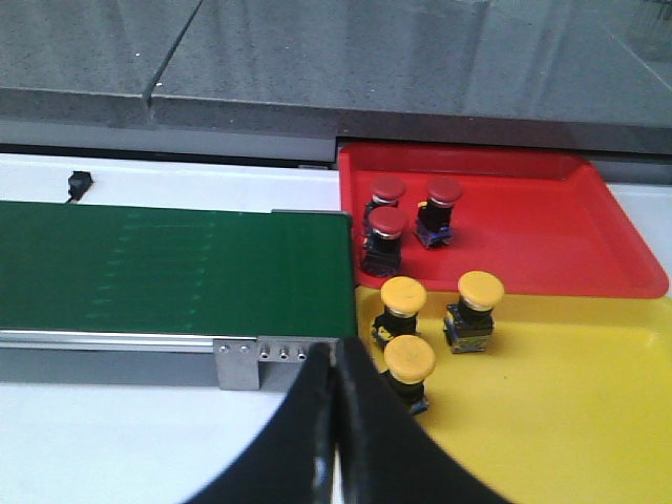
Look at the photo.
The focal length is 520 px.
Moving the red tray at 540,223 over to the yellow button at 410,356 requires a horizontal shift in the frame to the left.
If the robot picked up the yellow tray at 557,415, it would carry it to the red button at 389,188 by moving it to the left in the frame.
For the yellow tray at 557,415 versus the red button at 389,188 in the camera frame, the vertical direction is down.
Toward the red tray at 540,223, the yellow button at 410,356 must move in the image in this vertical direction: up.
